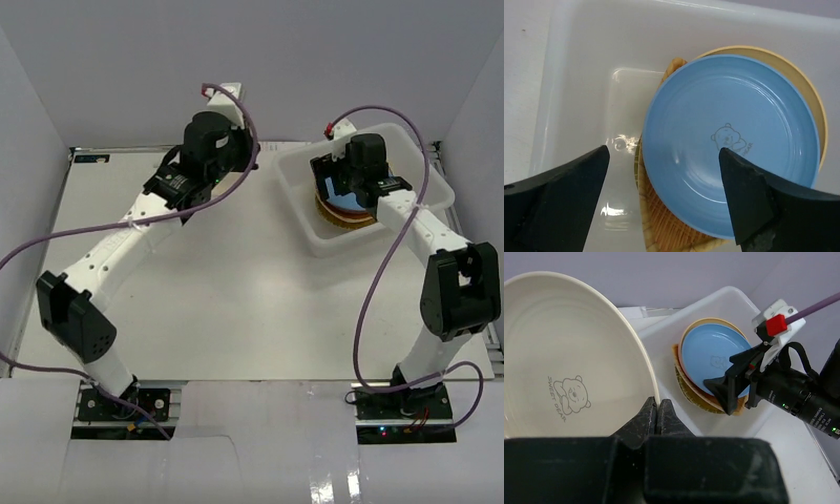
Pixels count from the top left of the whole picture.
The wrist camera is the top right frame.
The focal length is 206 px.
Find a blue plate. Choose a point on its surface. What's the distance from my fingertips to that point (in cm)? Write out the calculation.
Where the fingertips would meet: pixel (663, 152), depth: about 14.9 cm
Blue plate: pixel (730, 142), depth: about 23.1 cm
Ahead = object depth - fingertip depth = 23.1 - 14.9 = 8.2 cm
Right of the fingertips: about 7.1 cm
Down from the fingertips: about -0.2 cm
Straight-line distance = sqrt(ahead^2 + right^2 + down^2) = sqrt(8.2^2 + 7.1^2 + (-0.2)^2) = 10.8 cm
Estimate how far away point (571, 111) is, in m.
0.201
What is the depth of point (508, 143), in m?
0.275
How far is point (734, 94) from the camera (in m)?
0.236
